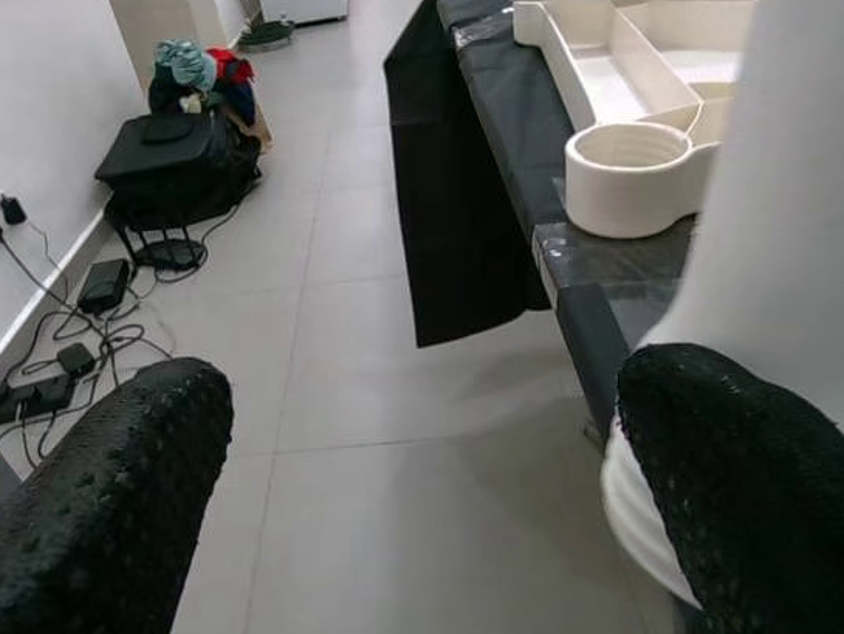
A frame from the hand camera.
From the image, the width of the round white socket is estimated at 63 millimeters.
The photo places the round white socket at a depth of 339 millimeters.
